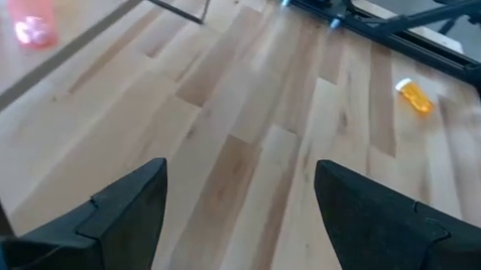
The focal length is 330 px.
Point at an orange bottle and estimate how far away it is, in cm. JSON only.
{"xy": [407, 87], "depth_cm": 53.9}
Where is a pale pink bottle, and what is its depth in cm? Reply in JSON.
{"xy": [28, 14], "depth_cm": 18.6}
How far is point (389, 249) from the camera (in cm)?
7.1
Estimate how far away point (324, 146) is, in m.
0.420
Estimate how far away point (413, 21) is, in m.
0.606
